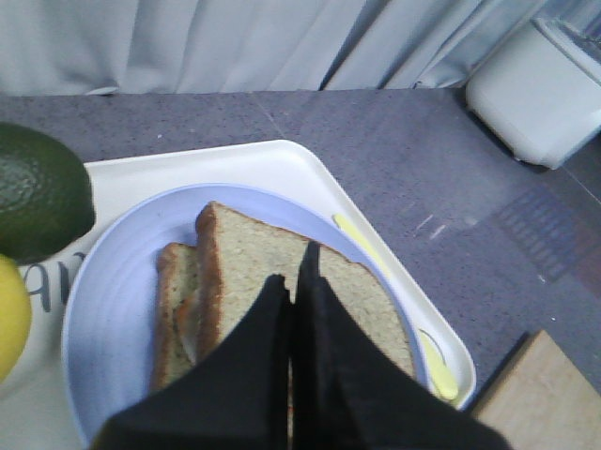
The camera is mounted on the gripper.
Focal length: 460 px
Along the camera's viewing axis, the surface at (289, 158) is 44.8 cm out.
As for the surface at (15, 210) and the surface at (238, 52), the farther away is the surface at (238, 52).
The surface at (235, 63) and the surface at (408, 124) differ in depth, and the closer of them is the surface at (235, 63).
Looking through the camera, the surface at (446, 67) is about 81.8 cm away.
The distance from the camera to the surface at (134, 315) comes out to 26.1 cm.
